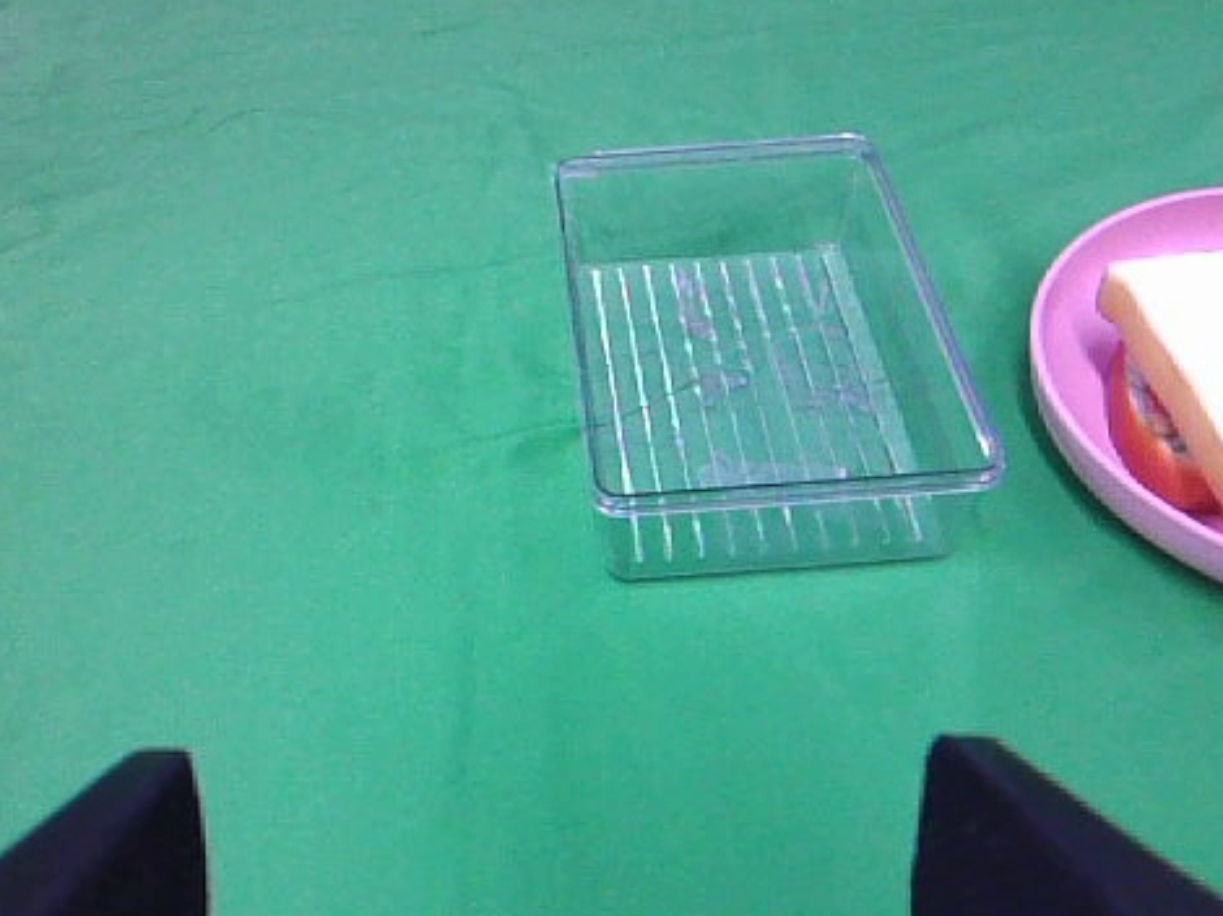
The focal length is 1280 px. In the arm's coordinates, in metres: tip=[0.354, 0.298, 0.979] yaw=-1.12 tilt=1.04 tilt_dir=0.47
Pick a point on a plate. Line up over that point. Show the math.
Plate: pixel (1094, 407)
Going straight down, the gripper lands: below the image
Offset right in the image ≈ 0.201 m
Offset up in the image ≈ 0.277 m
Image right, in the arm's axes = (cos(yaw), sin(yaw)) = (cos(-1.12), sin(-1.12)) = (0.436, -0.900)
Image up, in the arm's axes = (-sin(yaw), cos(yaw)) = (0.900, 0.436)
Move = offset right * image right + offset up * image up = 0.201 * (0.436, -0.900) + 0.277 * (0.900, 0.436) = (0.337, -0.060) m
New position = tip + move = (0.354, 0.298) + (0.337, -0.060) = (0.691, 0.238) m
Distance to move = sqrt(0.337^2 + (-0.060)^2) = 0.342 m
Lined up already (within 0.02 m)? 0.342 >= 0.02, so no
